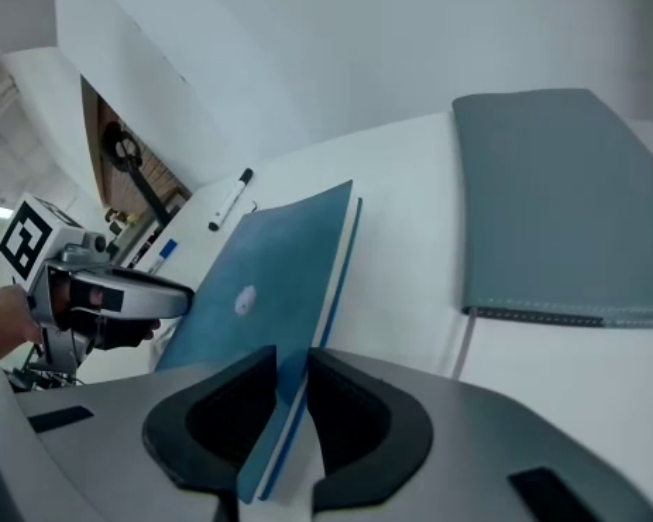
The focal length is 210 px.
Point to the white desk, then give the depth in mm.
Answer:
[405, 288], 122 mm

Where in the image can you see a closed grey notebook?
(573, 206)

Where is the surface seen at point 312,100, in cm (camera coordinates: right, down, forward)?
(-1.3, -21.5, 24.2)

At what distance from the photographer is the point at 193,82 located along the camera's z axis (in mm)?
246

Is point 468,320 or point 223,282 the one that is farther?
point 223,282

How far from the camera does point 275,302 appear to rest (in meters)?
0.135

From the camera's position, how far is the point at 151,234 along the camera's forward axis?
1016 mm

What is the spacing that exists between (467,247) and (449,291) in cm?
2.6

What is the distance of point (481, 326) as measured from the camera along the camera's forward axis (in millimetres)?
92

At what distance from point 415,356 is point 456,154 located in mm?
162

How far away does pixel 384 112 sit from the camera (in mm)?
228

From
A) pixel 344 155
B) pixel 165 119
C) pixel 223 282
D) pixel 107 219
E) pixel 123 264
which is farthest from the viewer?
pixel 107 219

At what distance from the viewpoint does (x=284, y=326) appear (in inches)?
4.93

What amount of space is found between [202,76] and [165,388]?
1.352 ft

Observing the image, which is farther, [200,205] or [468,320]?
[200,205]

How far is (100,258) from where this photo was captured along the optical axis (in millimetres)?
149

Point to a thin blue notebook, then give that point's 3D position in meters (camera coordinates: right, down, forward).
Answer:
[264,288], at (-0.043, 0.020, 0.143)

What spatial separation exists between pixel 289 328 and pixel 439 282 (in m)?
0.089

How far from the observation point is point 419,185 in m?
0.161

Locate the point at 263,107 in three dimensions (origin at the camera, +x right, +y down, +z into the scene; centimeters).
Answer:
(-9.3, -23.8, 27.1)
